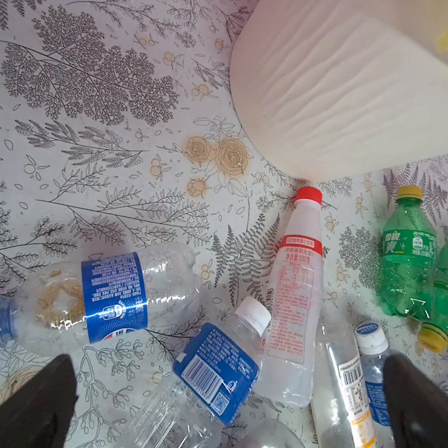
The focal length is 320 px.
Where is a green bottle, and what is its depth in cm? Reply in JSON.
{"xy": [409, 251], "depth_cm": 39.3}
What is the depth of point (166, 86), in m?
0.336
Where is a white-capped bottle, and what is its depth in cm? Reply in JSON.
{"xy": [215, 367], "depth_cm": 25.0}
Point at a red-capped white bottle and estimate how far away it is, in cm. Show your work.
Pixel: (297, 286)
Edge pixels: (273, 292), (321, 300)
Span in the image = √((321 − 273)² + (300 − 292)²) = 49 px
Real span ≈ 4.7 cm
Distance from the camera = focal length × real span / span in the image = 320 × 4.7 / 49 = 30.7 cm
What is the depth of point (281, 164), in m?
0.369
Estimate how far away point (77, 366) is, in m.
0.259
